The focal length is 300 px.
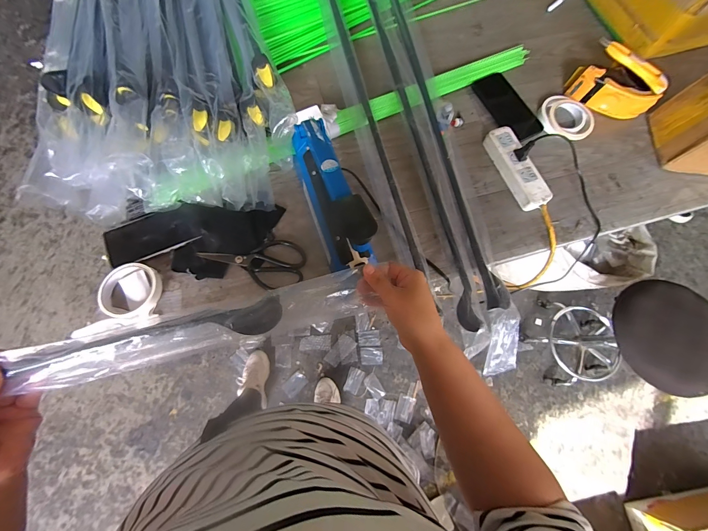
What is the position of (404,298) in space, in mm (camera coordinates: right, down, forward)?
(57, 37, 336)

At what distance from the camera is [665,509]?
0.92 metres

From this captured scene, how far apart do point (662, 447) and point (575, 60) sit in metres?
1.27

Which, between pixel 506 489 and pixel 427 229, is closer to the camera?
pixel 506 489

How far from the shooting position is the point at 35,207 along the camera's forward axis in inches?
51.95

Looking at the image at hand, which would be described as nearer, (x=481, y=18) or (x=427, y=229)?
(x=427, y=229)

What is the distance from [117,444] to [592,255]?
1746 millimetres

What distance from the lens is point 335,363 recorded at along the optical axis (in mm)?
1195

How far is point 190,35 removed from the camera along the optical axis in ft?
1.75

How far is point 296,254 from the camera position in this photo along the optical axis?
1.709 feet

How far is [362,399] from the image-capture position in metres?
1.15

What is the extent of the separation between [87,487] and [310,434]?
4.119ft

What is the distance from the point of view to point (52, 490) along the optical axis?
1019mm

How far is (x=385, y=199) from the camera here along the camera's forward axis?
539mm

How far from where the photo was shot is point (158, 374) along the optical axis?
1.14m

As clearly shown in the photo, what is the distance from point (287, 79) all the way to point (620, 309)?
1032mm

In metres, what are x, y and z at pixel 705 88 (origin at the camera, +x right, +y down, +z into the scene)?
(0.620, -0.312, 0.532)

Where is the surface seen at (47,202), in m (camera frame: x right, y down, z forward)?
(-0.472, -0.096, 0.465)

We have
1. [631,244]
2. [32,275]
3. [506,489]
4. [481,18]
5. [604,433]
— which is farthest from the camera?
[32,275]

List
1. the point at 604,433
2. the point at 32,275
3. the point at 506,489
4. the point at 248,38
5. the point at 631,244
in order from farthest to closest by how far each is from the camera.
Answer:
the point at 32,275 > the point at 604,433 > the point at 631,244 > the point at 248,38 > the point at 506,489

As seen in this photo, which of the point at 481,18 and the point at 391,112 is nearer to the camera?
the point at 391,112

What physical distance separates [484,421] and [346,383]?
3.089ft

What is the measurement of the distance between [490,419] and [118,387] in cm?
134.3
